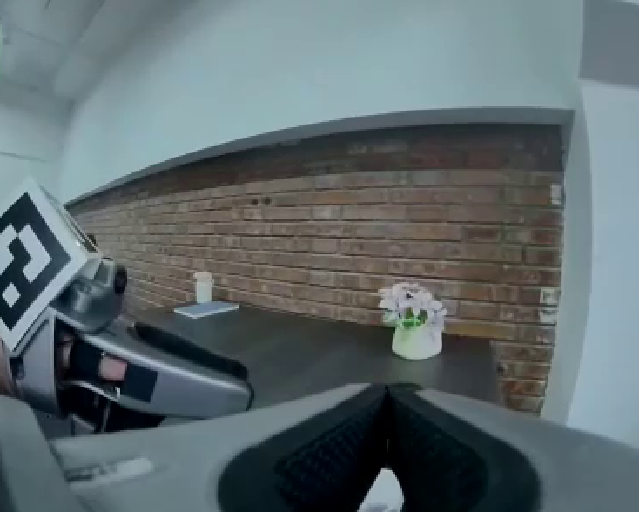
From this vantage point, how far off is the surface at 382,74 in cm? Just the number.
69.8
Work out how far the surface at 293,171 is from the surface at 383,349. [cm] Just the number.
74.3
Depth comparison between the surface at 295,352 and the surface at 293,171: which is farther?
surface at 293,171
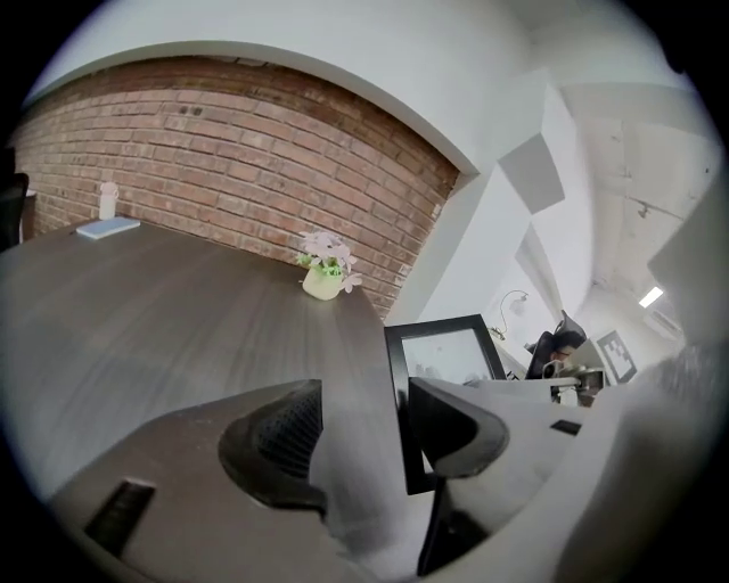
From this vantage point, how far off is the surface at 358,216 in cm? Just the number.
63.1
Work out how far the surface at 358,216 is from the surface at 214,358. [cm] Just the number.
61.5
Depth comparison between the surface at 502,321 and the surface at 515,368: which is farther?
surface at 502,321
